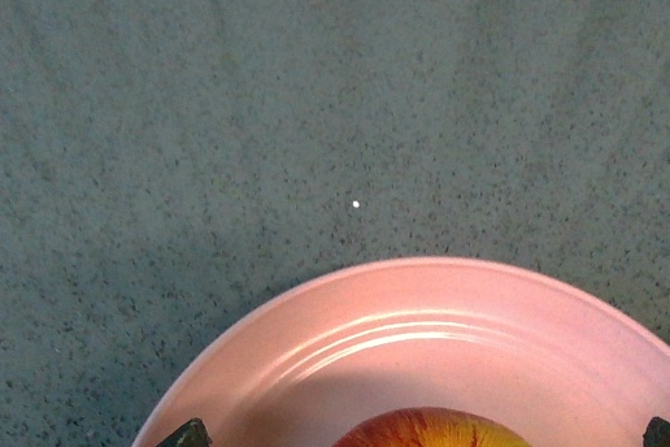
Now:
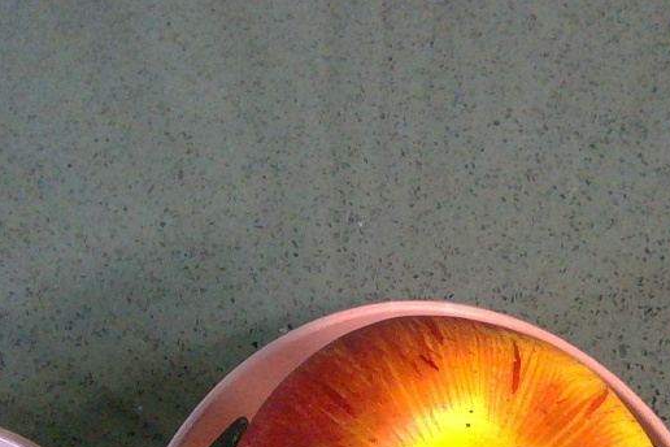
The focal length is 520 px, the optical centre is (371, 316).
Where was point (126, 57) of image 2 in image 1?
[582, 62]
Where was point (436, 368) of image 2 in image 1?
moved
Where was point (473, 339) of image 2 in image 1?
moved
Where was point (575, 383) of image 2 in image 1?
moved
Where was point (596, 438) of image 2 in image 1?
moved
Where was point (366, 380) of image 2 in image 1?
moved
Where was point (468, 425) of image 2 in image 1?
moved
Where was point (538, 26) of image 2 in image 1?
out of view
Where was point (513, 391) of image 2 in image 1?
moved
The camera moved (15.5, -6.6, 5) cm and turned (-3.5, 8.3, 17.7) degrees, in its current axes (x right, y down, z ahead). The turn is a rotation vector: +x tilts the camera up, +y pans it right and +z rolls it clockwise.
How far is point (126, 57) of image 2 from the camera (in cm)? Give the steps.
Match in image 1: (582, 62)
Lens distortion: small
Corrected for the turn = (582, 62) rotated by (3.5, -8.3, -17.7) degrees = (415, -9)
Parallax in x = 415 - 126 = 289 px
Pixels from centre = 415 - 371 = 44 px
Depth = (focal length * move right - pixels from centre * move ahead) / parallax = (520 * 15.5 - 44 * 5) / 289 = (8060 - 220) / 289 = 7840 / 289 = 27.1 cm
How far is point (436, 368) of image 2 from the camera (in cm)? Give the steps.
Match in image 1: it moved, so can't triangulate
Estimated depth: about 7.3 cm
